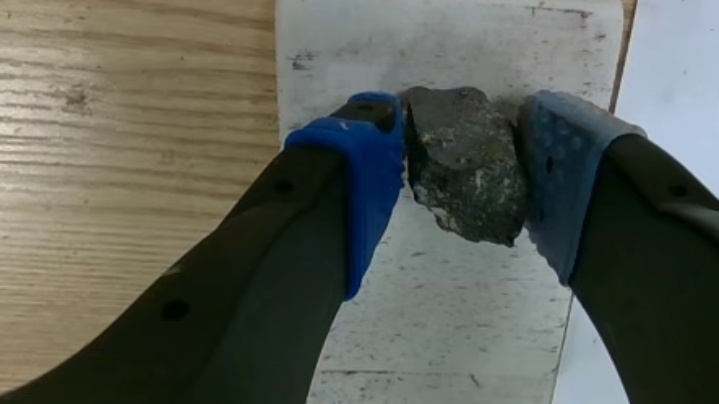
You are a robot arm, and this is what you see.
the dark grey mineral aperture needed:
0.02 metres
the white streak plate depth:
0.11 metres
camera-to-dark grey mineral distance:
0.12 metres
